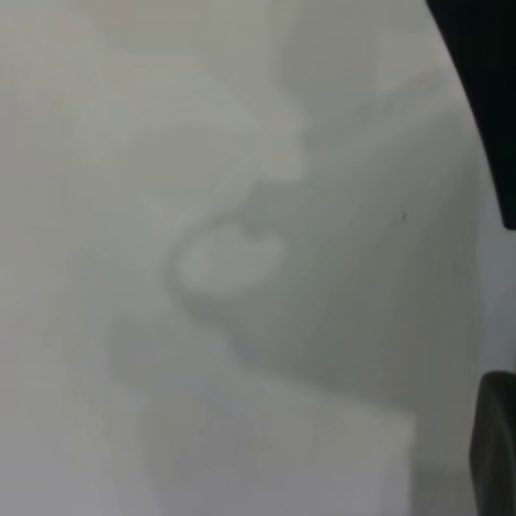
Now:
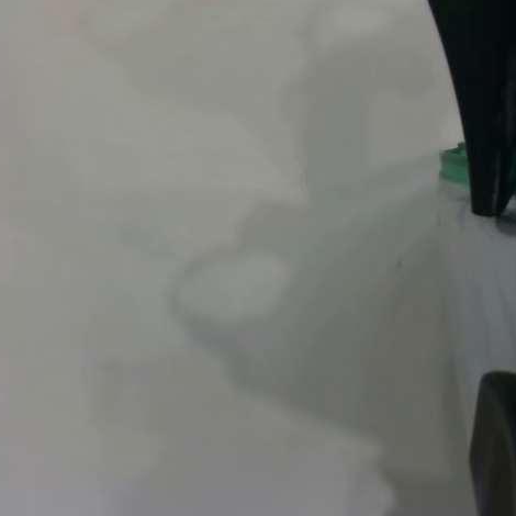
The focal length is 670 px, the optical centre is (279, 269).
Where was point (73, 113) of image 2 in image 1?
[38, 93]
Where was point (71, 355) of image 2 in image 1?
[60, 357]
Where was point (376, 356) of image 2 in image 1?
[380, 334]
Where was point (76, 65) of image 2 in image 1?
[37, 38]
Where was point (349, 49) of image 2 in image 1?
out of view
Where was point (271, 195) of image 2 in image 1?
[257, 166]
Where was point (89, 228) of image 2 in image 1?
[66, 219]
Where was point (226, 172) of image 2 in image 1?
[207, 144]
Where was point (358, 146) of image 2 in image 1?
[346, 102]
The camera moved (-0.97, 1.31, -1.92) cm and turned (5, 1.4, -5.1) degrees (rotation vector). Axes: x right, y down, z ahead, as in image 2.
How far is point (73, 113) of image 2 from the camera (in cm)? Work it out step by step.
In image 1: (38, 93)
Lens distortion: small
With the camera's turn undone = (38, 93) rotated by (-5, -1.4, 5.1) degrees = (38, 132)
Disparity in x = 38 - 73 = -35 px
Pixels from centre = 38 - 279 = -241 px
Depth = (focal length × move right - pixels from centre × move ahead) / disparity = (670 × (-0.97) - (-241) × (-1.92)) / (-35) = (-649.9 - 462.72) / (-35) = -1112.62 / (-35) = 31.8 cm
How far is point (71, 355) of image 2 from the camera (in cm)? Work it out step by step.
In image 1: (60, 357)
Lens distortion: small
With the camera's turn undone = (60, 357) rotated by (-5, -1.4, 5.1) degrees = (29, 397)
Disparity in x = 29 - 71 = -42 px
Pixels from centre = 29 - 279 = -250 px
Depth = (focal length × move right - pixels from centre × move ahead) / disparity = (670 × (-0.97) - (-250) × (-1.92)) / (-42) = (-649.9 - 480) / (-42) = -1129.9 / (-42) = 26.9 cm
